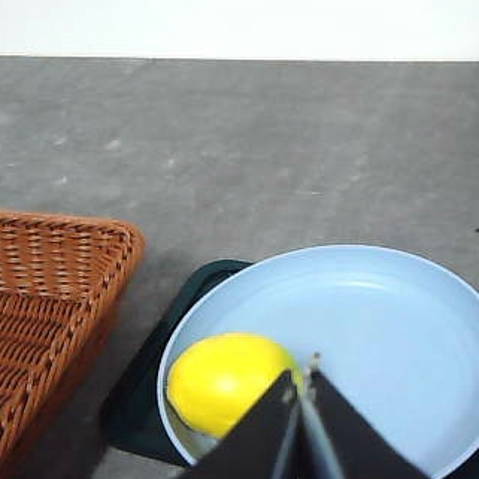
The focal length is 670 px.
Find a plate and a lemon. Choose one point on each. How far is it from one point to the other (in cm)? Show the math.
Plate: at (409, 340), depth ≈ 41.1 cm
Lemon: at (223, 372), depth ≈ 34.8 cm
Gap in the image plane ≈ 10.7 cm
Depth gap = 41.1 − 34.8 = 6.3 cm
Distance = √(gap in the image plane² + depth gap²) = √(10.7² + 6.3²) = 12.4 cm
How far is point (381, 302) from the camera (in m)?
0.438
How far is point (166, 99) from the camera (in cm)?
75.3
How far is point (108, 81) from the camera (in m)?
0.813
